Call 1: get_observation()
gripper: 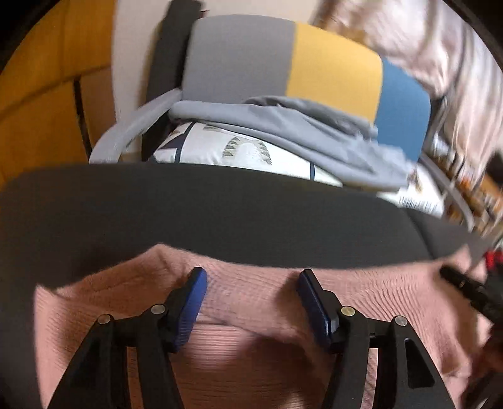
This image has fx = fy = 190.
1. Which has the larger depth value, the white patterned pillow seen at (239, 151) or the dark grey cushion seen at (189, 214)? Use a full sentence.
In terms of distance to the camera, between the white patterned pillow seen at (239, 151) and the dark grey cushion seen at (189, 214) the larger belongs to the white patterned pillow.
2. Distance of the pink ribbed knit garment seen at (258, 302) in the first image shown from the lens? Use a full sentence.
The camera's distance to the pink ribbed knit garment seen at (258, 302) in the first image shown comes out to 0.106 m.
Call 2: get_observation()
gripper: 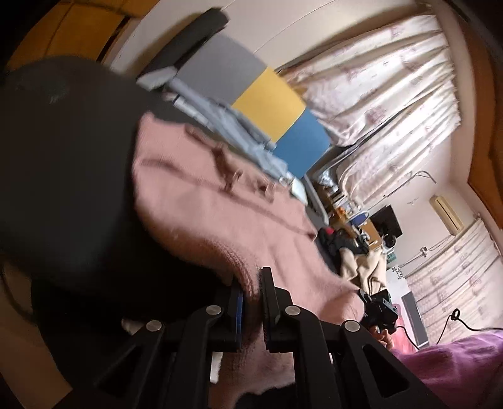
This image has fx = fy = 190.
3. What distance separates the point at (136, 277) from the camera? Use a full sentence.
The estimated depth of the point at (136, 277) from the camera is 0.174 m.
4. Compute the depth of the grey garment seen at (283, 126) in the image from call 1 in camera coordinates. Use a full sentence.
The distance from the camera to the grey garment seen at (283, 126) in the image from call 1 is 0.469 m.
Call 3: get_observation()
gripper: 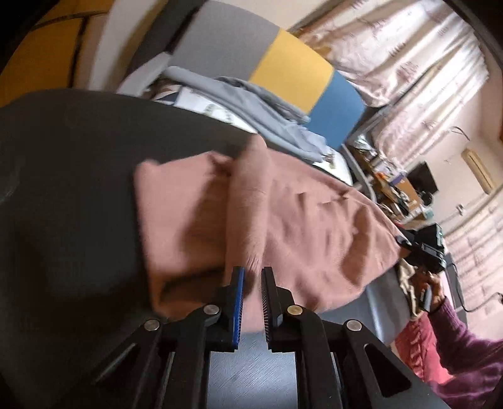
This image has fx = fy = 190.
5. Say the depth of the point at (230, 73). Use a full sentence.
From the lens, the point at (230, 73) is about 0.701 m away.
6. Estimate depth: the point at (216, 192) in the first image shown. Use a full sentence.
Seen from the camera, the point at (216, 192) in the first image shown lies at a depth of 0.200 m.
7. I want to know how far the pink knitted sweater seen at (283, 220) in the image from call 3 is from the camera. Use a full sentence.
From the lens, the pink knitted sweater seen at (283, 220) in the image from call 3 is about 0.254 m away.
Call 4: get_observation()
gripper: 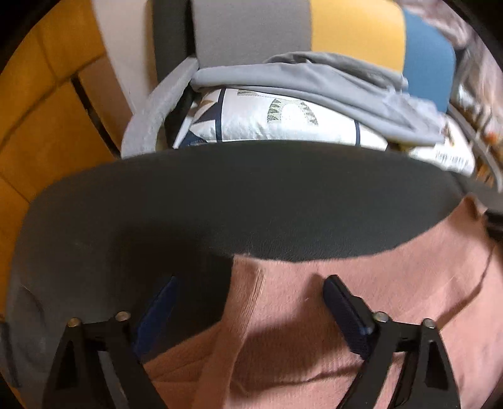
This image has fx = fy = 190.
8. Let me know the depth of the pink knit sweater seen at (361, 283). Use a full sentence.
The pink knit sweater seen at (361, 283) sits 0.112 m from the camera.
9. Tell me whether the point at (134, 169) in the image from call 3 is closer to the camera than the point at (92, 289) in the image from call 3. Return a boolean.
False
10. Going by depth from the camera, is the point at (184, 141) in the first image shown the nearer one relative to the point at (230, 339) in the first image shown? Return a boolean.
False
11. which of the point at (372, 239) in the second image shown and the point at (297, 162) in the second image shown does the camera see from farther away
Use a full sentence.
From the camera's viewpoint, the farther of the point at (372, 239) in the second image shown and the point at (297, 162) in the second image shown is the point at (372, 239) in the second image shown.
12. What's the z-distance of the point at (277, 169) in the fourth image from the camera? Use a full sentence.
The distance between the lens and the point at (277, 169) in the fourth image is 0.177 m.
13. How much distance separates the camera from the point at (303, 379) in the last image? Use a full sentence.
The image puts the point at (303, 379) in the last image at a depth of 0.078 m.
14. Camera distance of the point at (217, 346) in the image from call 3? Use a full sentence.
From the lens, the point at (217, 346) in the image from call 3 is about 0.063 m away.
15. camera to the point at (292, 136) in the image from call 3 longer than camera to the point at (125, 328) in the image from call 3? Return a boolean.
True
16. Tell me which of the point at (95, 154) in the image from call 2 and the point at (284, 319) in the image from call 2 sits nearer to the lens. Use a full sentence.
Between the point at (95, 154) in the image from call 2 and the point at (284, 319) in the image from call 2, the one that comes first in depth is the point at (284, 319) in the image from call 2.
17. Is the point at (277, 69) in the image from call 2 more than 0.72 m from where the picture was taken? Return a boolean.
True
